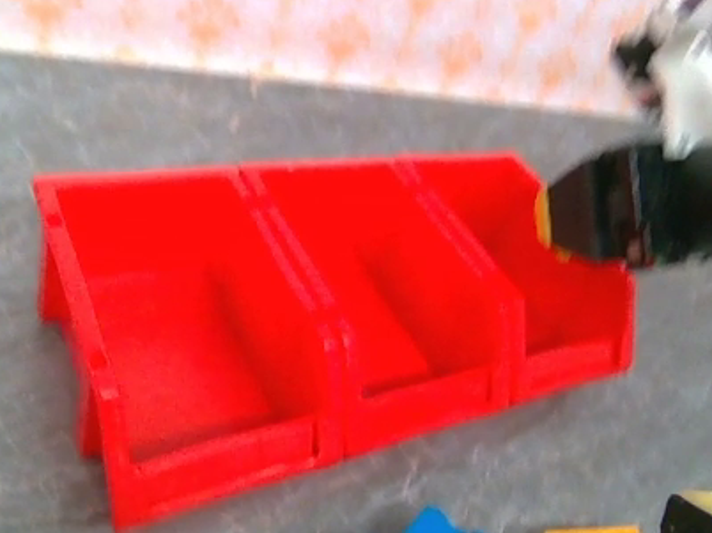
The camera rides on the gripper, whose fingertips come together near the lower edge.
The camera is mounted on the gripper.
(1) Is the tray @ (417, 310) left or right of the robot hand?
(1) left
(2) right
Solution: (2) right
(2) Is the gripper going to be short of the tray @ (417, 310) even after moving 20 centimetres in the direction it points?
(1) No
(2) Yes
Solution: (2) Yes
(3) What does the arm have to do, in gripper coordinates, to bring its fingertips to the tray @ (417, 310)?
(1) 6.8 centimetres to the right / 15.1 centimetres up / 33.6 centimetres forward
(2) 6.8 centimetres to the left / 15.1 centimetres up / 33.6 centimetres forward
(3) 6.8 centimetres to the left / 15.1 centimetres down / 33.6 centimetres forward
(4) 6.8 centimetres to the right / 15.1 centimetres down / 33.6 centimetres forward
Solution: (4) 6.8 centimetres to the right / 15.1 centimetres down / 33.6 centimetres forward
